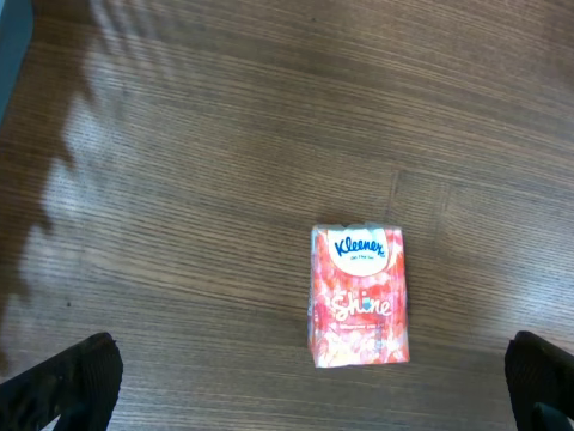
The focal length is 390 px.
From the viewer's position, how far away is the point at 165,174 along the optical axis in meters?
0.226

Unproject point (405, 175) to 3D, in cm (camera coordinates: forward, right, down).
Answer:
(24.3, 7.6, -2.6)

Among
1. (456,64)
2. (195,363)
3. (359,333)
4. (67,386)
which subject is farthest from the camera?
(456,64)

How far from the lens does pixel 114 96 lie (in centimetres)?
22.3

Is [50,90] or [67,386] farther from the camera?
[50,90]

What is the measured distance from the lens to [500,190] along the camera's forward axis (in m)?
0.252

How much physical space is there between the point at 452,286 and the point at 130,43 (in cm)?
24.4

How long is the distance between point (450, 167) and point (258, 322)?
6.16 inches

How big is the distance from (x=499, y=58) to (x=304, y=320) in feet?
0.715

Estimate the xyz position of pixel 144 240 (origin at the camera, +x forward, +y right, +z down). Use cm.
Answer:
(22.3, -7.9, 1.4)

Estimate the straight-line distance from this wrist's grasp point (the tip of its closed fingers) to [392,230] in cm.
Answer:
13.0

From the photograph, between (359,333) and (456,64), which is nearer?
(359,333)

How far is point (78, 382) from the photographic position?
83mm

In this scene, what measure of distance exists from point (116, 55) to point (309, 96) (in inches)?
4.37

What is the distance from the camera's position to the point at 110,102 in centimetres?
22.3

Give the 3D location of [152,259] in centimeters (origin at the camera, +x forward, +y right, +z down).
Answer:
(22.4, -7.5, 2.4)

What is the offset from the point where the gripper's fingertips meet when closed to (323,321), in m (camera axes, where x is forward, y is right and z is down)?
(0.109, 0.013, 0.022)

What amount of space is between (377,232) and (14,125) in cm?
20.3

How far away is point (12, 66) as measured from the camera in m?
0.211

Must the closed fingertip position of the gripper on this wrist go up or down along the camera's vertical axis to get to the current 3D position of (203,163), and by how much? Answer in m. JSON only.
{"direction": "up", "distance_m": 0.064}

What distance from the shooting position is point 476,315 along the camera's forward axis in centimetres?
24.8

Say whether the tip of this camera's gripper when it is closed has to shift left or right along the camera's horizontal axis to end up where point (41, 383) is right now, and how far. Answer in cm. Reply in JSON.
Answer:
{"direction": "left", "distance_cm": 5.1}

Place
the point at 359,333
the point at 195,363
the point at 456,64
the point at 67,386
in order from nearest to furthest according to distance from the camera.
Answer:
the point at 67,386
the point at 359,333
the point at 195,363
the point at 456,64

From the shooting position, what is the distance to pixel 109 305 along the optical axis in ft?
0.723

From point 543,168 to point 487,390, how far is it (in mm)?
157

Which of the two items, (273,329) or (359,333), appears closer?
(359,333)

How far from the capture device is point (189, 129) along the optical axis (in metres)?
0.228
